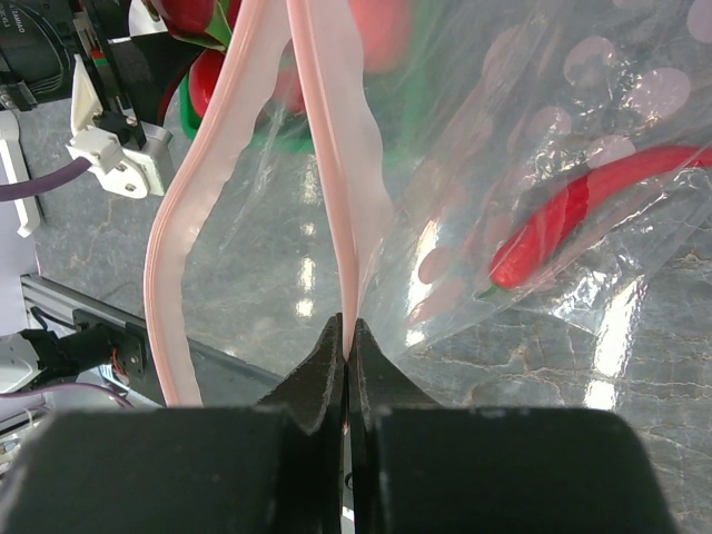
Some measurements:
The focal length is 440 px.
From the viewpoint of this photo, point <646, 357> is 304 millimetres away.
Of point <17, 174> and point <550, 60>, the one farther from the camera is point <17, 174>.
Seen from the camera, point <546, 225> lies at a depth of 317 millimetres.
